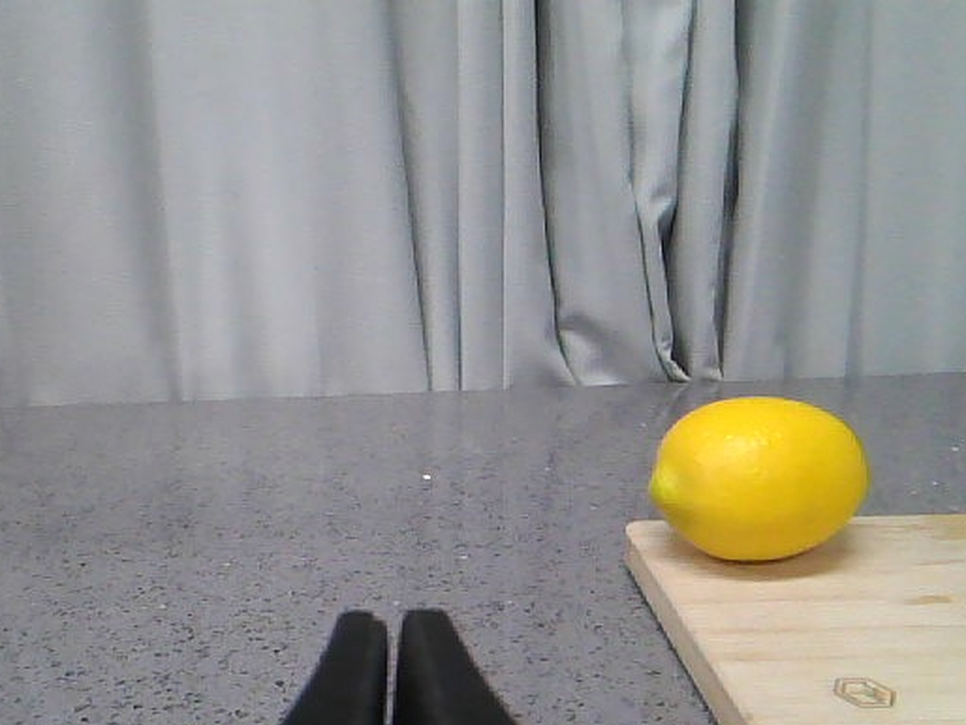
In the photo, the lemon @ x=758, y=478 is found to the right of the gripper.
The fingertips would draw level with the lemon @ x=758, y=478 after a forward move of twenty-one centimetres.
